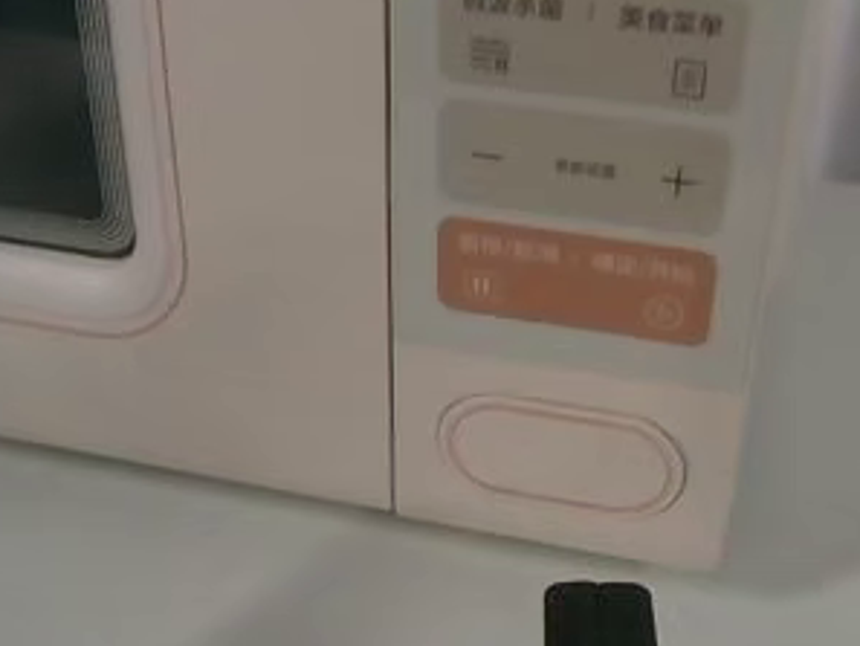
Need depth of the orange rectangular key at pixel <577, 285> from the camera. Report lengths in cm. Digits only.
24.1
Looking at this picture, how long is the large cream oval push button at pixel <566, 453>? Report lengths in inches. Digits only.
2.2
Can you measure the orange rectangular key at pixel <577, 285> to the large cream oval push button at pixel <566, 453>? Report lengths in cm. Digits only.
4.5
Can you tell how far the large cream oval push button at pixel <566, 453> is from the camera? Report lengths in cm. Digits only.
26.3
